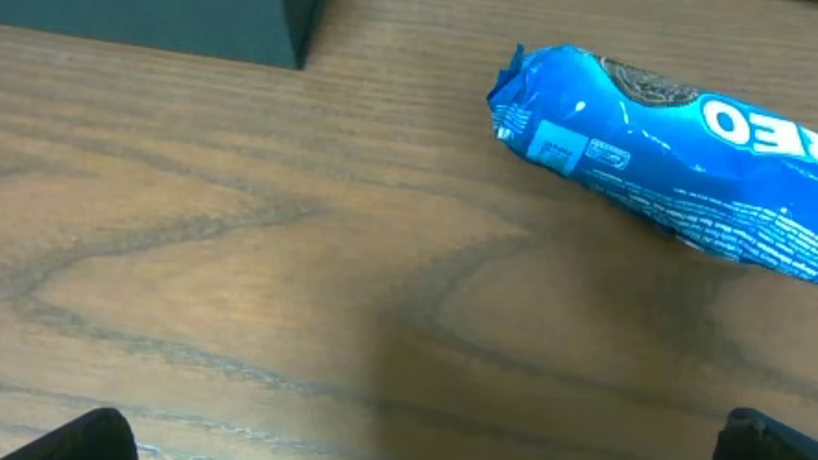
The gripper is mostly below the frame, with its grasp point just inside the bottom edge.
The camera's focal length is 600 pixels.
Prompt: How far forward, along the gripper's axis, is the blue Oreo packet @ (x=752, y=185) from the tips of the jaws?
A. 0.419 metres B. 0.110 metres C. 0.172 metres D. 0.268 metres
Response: B

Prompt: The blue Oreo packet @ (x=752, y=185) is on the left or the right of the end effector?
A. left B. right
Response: B

